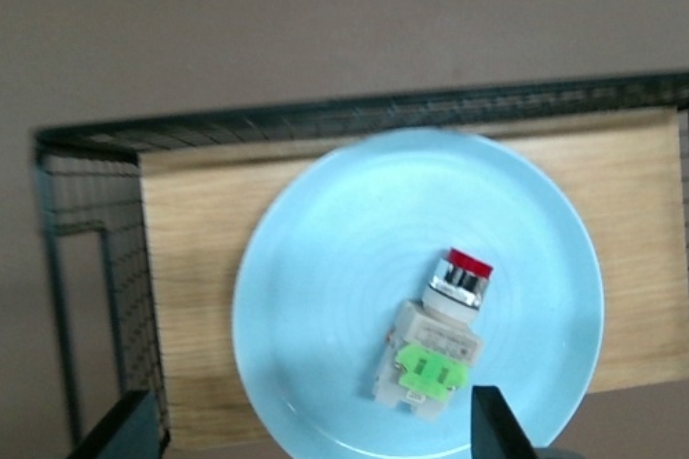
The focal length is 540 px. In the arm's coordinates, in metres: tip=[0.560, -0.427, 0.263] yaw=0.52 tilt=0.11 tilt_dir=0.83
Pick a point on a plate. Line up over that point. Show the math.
Plate: pixel (319, 316)
Where the gripper would land: (309, 309)
Error right in the picture ≈ 0.005 m
Error up in the picture ≈ -0.004 m
Picture right, in the arm's axes = (cos(yaw), sin(yaw)) = (cos(0.52), sin(0.52)) = (0.868, 0.497)
Picture up, in the arm's axes = (-sin(yaw), cos(yaw)) = (-0.497, 0.868)
Move = error right · picture right + error up · picture up = 0.005 · (0.868, 0.497) + (-0.004) · (-0.497, 0.868) = (0.006, -0.001) m
Goal = tip + move = (0.560, -0.427) + (0.006, -0.001) = (0.566, -0.428) m
Distance to move = √(0.006² + (-0.001)²) = 0.006 m
Lined up before moving (within 0.02 m)? 0.006 < 0.02, so yes
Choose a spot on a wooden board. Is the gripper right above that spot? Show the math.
Wooden board: pixel (194, 274)
Where the gripper would land: (309, 309)
Error right in the picture ≈ -0.057 m
Error up in the picture ≈ 0.019 m
Picture right, in the arm's axes = (cos(yaw), sin(yaw)) = (cos(0.52), sin(0.52)) = (0.868, 0.497)
Picture up, in the arm's axes = (-sin(yaw), cos(yaw)) = (-0.497, 0.868)
Move = error right · picture right + error up · picture up = -0.057 · (0.868, 0.497) + 0.019 · (-0.497, 0.868) = (-0.059, -0.012) m
Goal = tip + move = (0.560, -0.427) + (-0.059, -0.012) = (0.501, -0.439) m
Distance to move = √((-0.059)² + (-0.012)²) = 0.060 m
Lined up (within 0.02 m)? 0.060 ≥ 0.02, so no
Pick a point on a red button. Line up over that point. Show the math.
Red button: pixel (437, 343)
Where the gripper would land: (309, 309)
Error right in the picture ≈ 0.057 m
Error up in the picture ≈ -0.011 m
Picture right, in the arm's axes = (cos(yaw), sin(yaw)) = (cos(0.52), sin(0.52)) = (0.868, 0.497)
Picture up, in the arm's axes = (-sin(yaw), cos(yaw)) = (-0.497, 0.868)
Move = error right · picture right + error up · picture up = 0.057 · (0.868, 0.497) + (-0.011) · (-0.497, 0.868) = (0.055, 0.019) m
Goal = tip + move = (0.560, -0.427) + (0.055, 0.019) = (0.615, -0.408) m
Distance to move = √(0.055² + 0.019²) = 0.058 m
Lined up before moving (within 0.02 m)? 0.058 ≥ 0.02, so no
